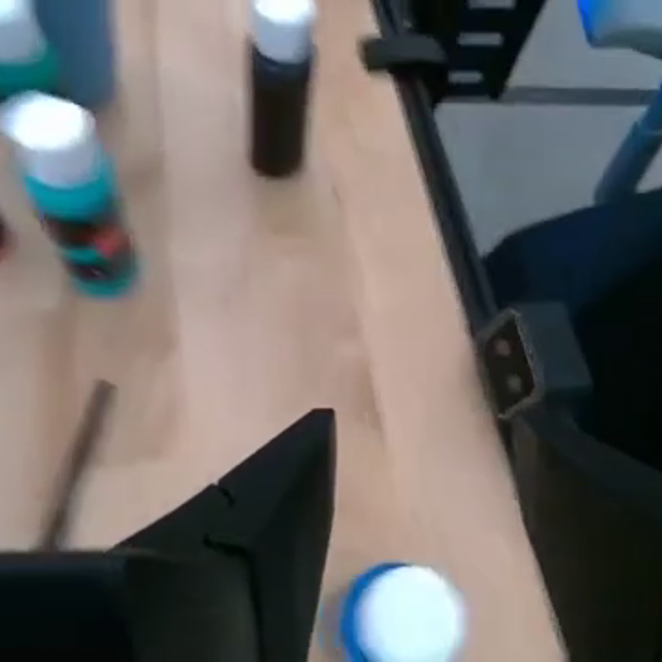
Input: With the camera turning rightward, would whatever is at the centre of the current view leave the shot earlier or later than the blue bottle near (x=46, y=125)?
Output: Later.
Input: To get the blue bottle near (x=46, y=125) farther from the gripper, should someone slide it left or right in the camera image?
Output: Left.
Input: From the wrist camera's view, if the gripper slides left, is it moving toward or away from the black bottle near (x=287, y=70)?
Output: Toward.
